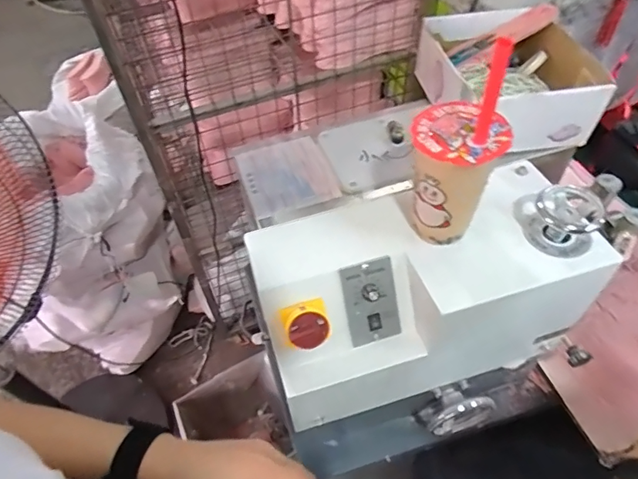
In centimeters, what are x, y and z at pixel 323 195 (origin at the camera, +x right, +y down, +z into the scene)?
(0.5, -5.8, 60.8)

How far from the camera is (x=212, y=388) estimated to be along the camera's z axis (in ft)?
3.621

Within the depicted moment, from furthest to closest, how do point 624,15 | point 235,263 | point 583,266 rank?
point 235,263, point 624,15, point 583,266

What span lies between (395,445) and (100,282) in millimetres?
896

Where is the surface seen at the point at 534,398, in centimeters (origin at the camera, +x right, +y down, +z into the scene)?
(32.9, 24.3, 72.4)

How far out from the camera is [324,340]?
0.514m

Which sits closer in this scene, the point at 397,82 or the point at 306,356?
the point at 306,356

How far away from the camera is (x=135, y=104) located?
2.675ft

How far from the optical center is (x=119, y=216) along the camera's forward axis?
1.163 metres

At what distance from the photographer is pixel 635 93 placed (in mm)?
1039

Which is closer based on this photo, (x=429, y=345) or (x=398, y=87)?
(x=429, y=345)

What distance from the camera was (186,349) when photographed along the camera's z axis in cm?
151.5

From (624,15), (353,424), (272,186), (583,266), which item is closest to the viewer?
(583,266)

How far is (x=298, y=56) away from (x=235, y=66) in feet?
0.430

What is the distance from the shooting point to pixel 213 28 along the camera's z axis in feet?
3.406

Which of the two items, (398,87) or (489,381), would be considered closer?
(489,381)

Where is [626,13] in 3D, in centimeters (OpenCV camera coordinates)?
(53.4, -39.4, 84.6)

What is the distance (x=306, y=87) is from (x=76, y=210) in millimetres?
650

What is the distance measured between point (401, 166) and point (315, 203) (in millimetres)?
129

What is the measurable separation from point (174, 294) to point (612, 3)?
45.78 inches

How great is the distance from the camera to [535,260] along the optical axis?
0.506 meters

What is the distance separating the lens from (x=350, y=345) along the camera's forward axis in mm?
537

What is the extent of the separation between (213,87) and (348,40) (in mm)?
276
